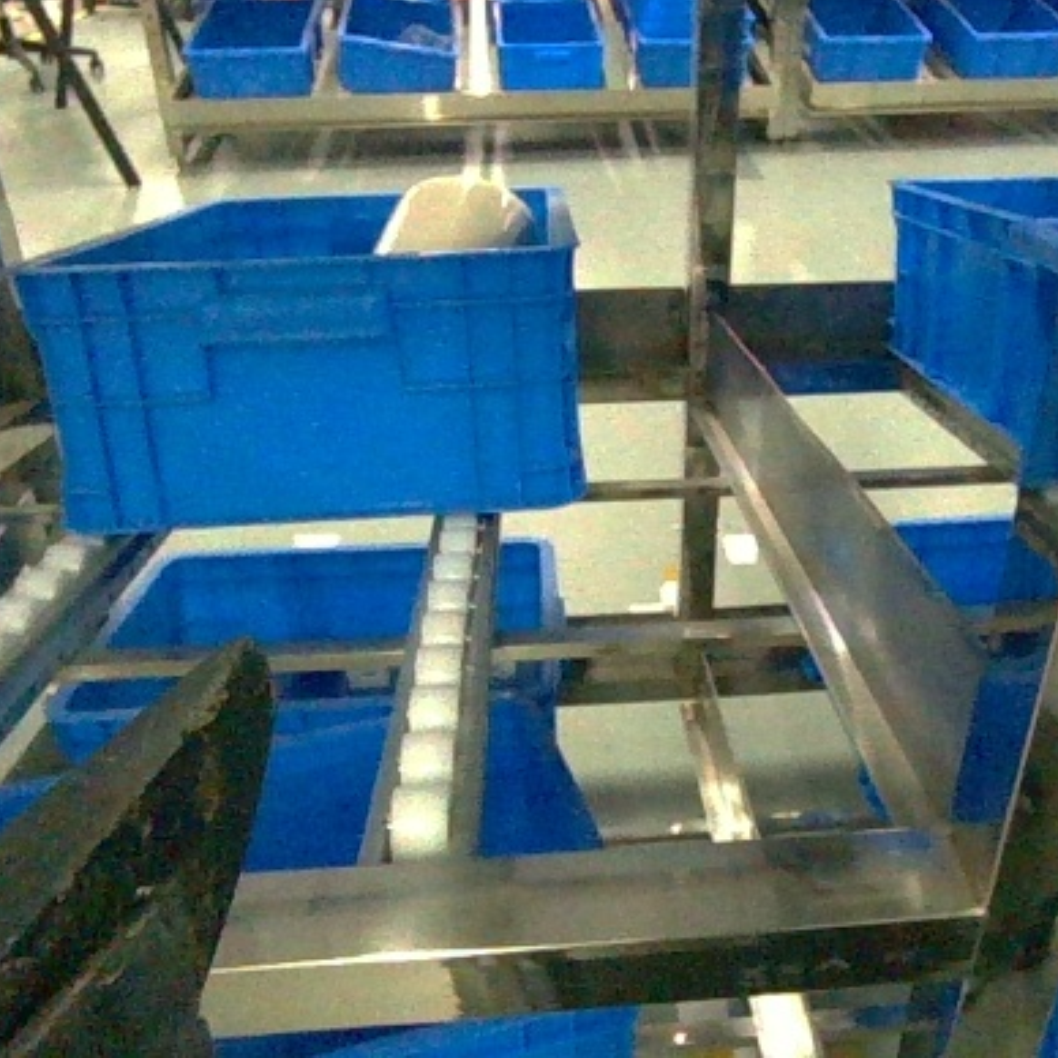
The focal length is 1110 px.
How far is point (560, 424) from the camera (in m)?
0.666
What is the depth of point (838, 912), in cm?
38.5
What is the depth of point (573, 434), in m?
0.685
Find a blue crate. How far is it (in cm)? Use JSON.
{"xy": [304, 364], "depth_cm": 63.0}
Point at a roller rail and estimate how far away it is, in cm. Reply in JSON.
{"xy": [440, 680], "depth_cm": 52.6}
